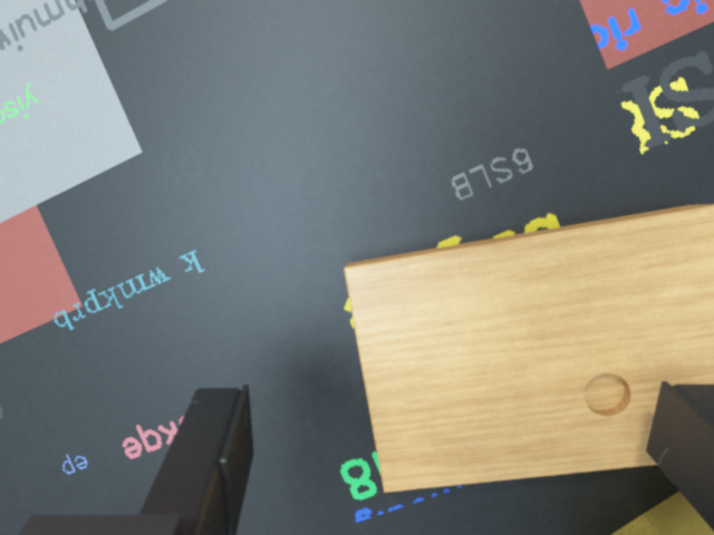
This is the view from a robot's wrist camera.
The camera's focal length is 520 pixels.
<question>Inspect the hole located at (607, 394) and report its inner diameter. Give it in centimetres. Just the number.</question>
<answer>1</answer>
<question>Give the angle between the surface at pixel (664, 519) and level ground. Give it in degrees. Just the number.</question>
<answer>90</answer>
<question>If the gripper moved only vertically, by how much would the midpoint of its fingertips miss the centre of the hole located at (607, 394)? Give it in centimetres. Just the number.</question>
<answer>4</answer>
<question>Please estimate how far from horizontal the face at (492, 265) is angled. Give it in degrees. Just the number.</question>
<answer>0</answer>
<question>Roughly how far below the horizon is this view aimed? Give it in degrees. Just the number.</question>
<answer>82</answer>
